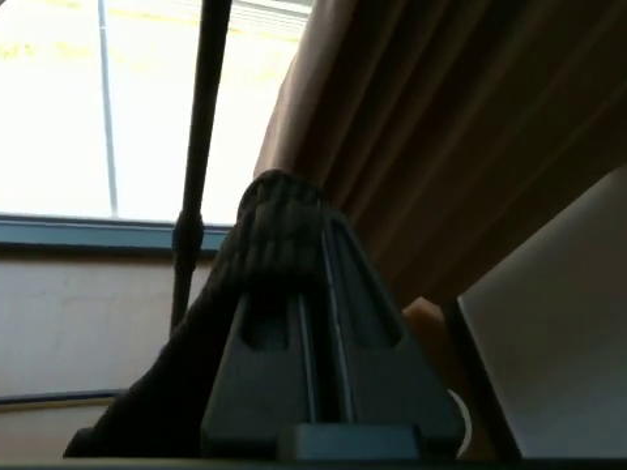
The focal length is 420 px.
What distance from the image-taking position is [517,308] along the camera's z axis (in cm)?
136.3

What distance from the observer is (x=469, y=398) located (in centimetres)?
142.8

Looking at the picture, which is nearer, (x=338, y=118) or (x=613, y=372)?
(x=338, y=118)

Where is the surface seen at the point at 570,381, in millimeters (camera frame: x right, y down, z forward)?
(705, 406, 1227)

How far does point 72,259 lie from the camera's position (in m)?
1.231

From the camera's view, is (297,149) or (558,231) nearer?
(297,149)

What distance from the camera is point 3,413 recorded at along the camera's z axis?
939 millimetres

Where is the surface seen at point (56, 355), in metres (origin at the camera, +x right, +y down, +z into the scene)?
(-0.680, 0.321, 1.056)

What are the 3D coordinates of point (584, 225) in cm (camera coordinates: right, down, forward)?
(71.8, -2.6, 119.0)

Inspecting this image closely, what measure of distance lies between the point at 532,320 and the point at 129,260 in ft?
4.096

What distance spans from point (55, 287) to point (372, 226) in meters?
0.916

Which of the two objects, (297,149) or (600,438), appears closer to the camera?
(297,149)

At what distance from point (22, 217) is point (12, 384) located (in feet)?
1.678

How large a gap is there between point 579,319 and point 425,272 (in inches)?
16.25

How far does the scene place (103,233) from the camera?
1.284m

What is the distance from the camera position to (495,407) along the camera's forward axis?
1.377m

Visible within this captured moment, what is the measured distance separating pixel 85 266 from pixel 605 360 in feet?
4.801

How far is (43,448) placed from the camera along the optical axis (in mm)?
924

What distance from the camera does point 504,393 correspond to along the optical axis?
139.1 centimetres

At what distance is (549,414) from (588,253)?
0.481 m

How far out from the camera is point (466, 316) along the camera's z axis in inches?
59.80
